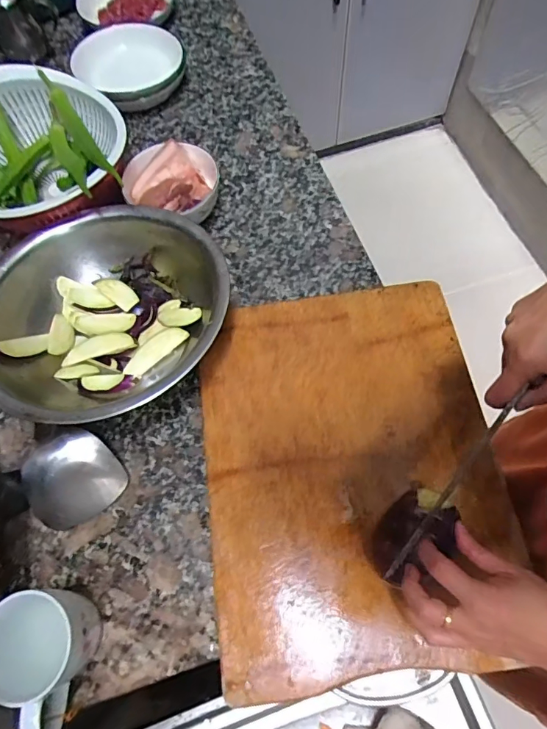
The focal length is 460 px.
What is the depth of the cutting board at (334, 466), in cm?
48.3
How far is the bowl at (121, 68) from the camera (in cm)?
73.2
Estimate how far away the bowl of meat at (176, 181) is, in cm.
61.7
